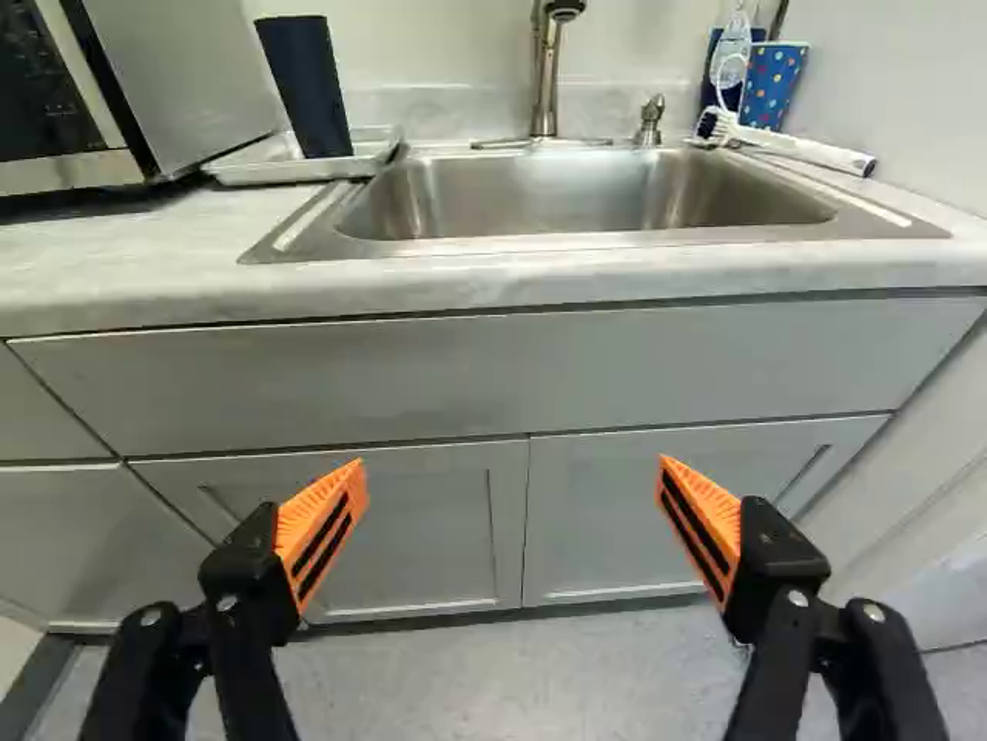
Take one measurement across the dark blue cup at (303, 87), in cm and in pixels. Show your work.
Physical size ≈ 7.7 cm
Endpoints: (279, 92), (338, 80)
Size in the image = √((338 − 279)² + (92 − 80)²) = 60 px
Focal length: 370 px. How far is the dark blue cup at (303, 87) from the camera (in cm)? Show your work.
Distance = focal length × physical size ÷ size in the image = 370 × 7.7 ÷ 60 = 47.5 cm
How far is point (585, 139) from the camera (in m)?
0.698
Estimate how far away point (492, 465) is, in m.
0.464
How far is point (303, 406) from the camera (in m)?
0.361
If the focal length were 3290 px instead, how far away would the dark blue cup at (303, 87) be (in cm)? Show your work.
Distance = focal length × physical size ÷ size in the image = 3290 × 7.7 ÷ 60 = 422.2 cm
